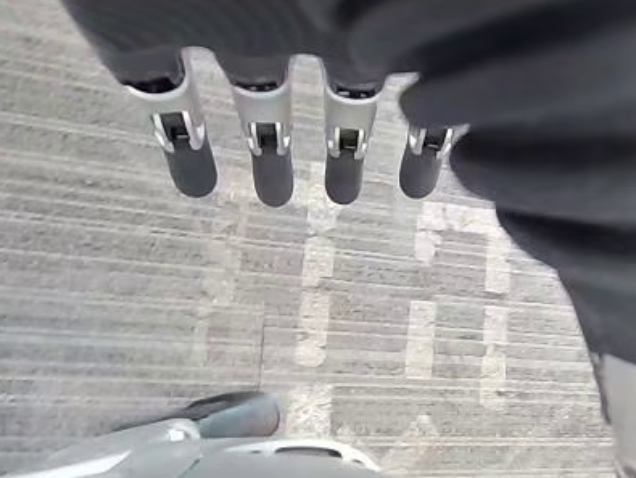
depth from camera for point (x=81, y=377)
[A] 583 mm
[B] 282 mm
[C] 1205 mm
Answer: A
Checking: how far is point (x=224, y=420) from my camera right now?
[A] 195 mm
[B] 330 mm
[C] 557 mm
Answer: C
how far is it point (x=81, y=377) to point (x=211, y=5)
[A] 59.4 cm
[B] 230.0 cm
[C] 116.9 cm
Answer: A
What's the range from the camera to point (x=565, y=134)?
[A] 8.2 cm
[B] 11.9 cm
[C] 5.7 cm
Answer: C
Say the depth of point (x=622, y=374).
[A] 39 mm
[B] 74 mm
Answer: B
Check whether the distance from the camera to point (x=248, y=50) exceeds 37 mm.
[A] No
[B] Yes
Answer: B
